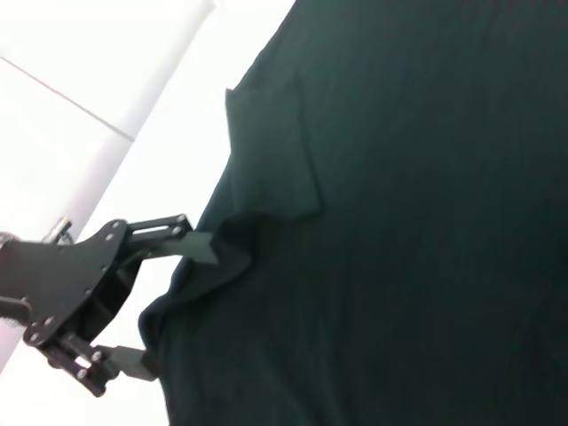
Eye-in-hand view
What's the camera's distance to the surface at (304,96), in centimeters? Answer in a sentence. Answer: From the lens, the surface at (304,96) is about 48 centimeters away.
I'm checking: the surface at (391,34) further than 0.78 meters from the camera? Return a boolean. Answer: False
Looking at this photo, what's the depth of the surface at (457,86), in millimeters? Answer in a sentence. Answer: The camera is separated from the surface at (457,86) by 362 millimeters.
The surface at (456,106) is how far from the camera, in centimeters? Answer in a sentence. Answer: From the viewpoint of this photo, the surface at (456,106) is 35 centimeters away.
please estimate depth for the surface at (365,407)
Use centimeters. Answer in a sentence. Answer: Relative to the camera, the surface at (365,407) sits at a depth of 31 centimeters.
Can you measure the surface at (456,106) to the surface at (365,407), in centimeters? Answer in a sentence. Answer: From the surface at (456,106) to the surface at (365,407) it is 20 centimeters.
